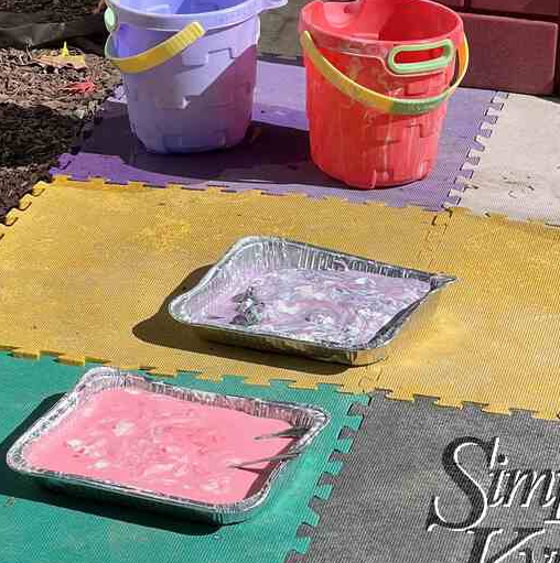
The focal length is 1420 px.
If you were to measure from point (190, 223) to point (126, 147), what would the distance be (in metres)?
0.70

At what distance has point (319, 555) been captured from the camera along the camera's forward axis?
333 centimetres

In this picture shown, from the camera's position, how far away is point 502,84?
578 cm

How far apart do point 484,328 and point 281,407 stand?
2.57ft

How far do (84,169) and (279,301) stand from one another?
127 centimetres

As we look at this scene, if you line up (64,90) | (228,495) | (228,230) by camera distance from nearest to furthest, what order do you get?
(228,495), (228,230), (64,90)

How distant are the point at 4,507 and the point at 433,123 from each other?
2188mm

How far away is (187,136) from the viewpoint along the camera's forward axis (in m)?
5.18

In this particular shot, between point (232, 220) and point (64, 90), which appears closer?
point (232, 220)

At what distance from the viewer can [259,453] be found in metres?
3.60

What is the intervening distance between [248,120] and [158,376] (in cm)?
160

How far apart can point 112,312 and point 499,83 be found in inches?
88.3

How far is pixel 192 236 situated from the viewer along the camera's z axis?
4.70 metres

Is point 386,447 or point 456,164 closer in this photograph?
point 386,447

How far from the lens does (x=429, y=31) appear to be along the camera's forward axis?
5.10 m

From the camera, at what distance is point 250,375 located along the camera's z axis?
3.98 m

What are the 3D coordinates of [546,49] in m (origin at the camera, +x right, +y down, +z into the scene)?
(1.06, -0.93, 5.66)

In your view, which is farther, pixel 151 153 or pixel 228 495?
pixel 151 153

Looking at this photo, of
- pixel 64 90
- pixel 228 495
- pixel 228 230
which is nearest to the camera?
pixel 228 495

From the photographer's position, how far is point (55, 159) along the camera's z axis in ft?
17.2

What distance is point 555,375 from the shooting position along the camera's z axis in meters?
3.99

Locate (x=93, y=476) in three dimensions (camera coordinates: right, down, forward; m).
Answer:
(-0.46, 0.48, 3.49)

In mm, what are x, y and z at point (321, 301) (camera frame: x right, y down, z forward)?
(122, 59, 4211)
